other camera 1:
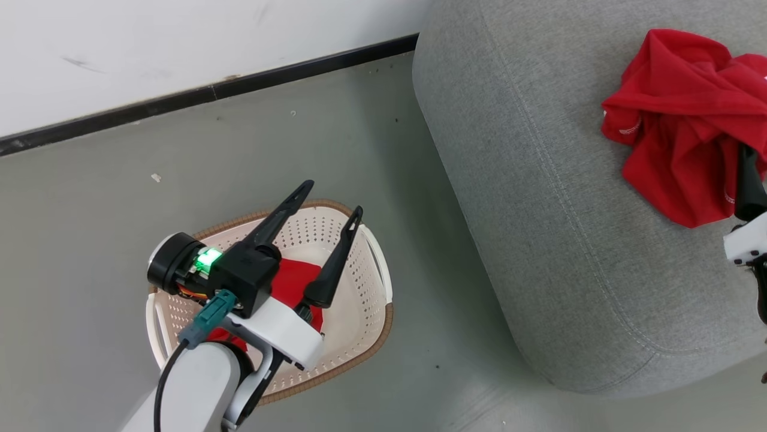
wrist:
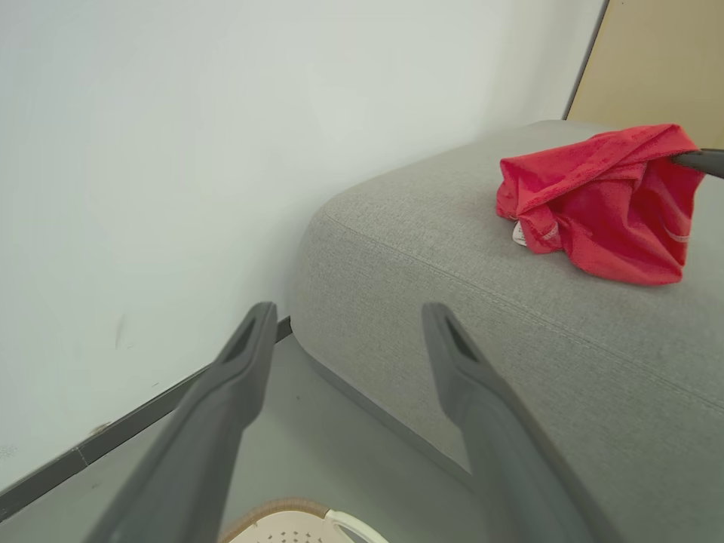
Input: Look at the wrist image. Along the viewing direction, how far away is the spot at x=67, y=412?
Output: 436 mm
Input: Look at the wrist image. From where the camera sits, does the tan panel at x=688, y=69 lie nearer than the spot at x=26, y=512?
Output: no
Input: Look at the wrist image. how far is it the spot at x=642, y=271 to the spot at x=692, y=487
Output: 176 mm
